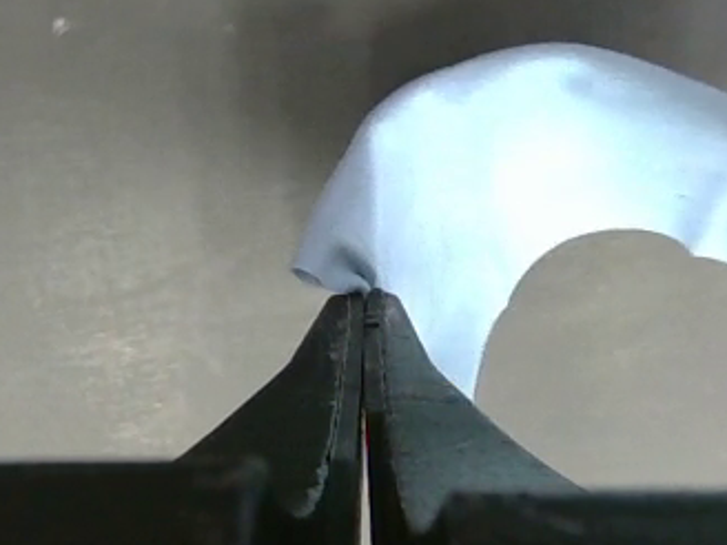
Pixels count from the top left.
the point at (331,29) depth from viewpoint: 6.3 inches
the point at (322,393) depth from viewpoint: 3.9 inches
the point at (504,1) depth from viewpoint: 6.6 inches
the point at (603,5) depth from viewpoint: 7.0 inches
